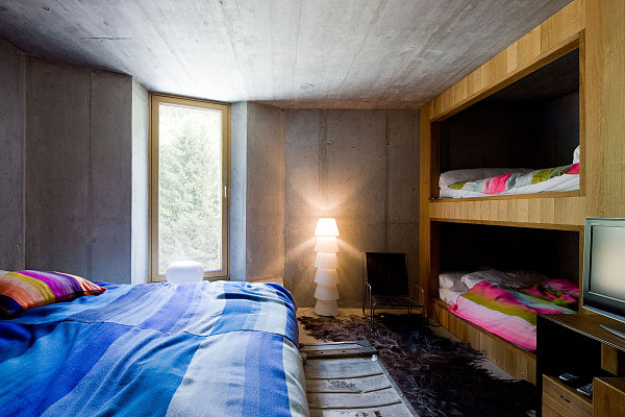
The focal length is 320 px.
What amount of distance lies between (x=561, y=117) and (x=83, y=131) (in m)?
5.21

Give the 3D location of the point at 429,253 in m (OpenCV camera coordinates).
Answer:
(1.45, 0.56, 4.01)

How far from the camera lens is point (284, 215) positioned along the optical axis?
4.27m

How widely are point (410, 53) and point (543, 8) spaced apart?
0.94 meters

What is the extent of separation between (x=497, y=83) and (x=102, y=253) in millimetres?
3930

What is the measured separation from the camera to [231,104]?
13.5 ft

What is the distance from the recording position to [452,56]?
283 cm

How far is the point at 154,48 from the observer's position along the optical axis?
271 centimetres

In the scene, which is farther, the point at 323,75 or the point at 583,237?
the point at 323,75

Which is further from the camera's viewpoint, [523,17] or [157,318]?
[523,17]

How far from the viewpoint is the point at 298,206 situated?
4.28 m

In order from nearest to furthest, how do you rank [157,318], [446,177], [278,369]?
[278,369] → [157,318] → [446,177]

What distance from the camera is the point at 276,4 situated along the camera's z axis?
212 centimetres

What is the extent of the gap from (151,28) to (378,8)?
1659 mm

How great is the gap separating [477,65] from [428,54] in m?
0.55

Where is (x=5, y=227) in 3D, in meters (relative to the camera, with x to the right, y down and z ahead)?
(-2.48, 0.16, 2.63)

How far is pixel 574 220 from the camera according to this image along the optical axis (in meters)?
2.01

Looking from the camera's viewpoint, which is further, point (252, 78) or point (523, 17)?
point (252, 78)

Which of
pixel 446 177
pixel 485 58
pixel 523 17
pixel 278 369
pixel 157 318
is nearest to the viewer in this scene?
pixel 278 369

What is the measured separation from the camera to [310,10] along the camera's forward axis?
2.18 meters

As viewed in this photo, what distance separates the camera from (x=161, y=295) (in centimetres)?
209

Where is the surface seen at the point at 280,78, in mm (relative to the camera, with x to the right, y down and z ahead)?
(-328, -1337, 3346)

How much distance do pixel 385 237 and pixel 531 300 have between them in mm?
1862
